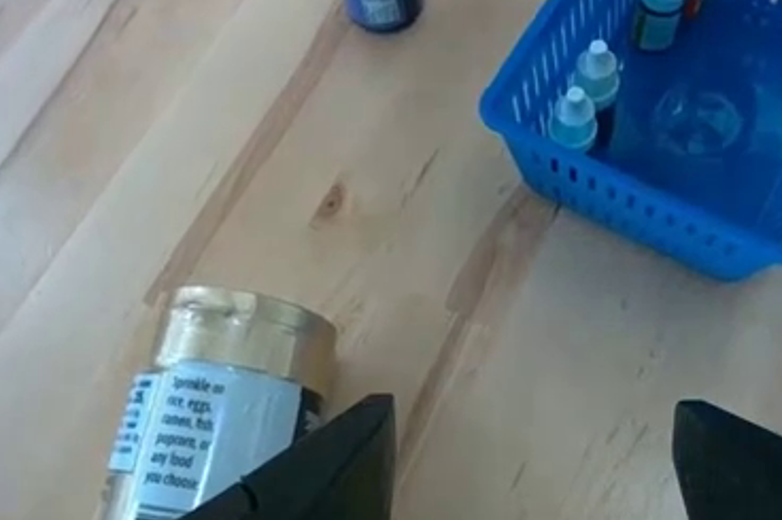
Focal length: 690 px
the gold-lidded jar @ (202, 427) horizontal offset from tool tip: 8.5 cm left.
